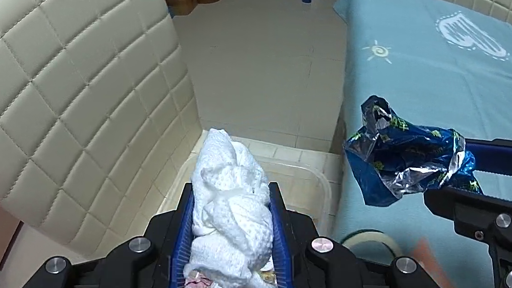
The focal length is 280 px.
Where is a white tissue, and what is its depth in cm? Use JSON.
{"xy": [230, 217], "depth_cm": 9.4}
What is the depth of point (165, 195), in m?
0.575
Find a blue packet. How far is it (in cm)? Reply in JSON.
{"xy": [397, 157], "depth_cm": 10.7}
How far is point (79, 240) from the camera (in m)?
0.339
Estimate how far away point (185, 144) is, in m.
0.605
